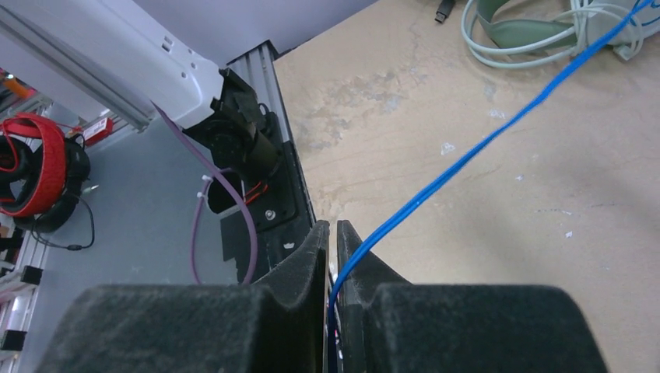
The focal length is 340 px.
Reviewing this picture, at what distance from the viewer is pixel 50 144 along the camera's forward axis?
592 mm

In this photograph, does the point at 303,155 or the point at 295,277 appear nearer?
the point at 295,277

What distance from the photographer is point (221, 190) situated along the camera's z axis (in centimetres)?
50.1

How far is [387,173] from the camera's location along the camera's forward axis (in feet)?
1.36

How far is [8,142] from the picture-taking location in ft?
1.96

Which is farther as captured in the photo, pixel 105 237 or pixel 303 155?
pixel 105 237

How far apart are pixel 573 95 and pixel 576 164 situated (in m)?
0.09

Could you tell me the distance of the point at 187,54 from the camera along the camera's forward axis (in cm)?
33.1

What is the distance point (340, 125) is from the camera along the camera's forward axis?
481mm

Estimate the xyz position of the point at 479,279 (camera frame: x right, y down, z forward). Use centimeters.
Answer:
(13.6, 8.3, 32.0)

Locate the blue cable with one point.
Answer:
[467,155]

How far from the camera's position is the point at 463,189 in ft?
1.20

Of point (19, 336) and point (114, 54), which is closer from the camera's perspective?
point (114, 54)

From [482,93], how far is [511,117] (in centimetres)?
5.1

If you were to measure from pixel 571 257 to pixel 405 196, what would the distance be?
16.7 cm

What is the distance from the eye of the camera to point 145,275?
1.597 feet

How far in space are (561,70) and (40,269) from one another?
850 millimetres

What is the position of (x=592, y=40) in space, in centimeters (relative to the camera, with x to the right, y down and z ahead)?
(26.3, -15.6, 34.2)
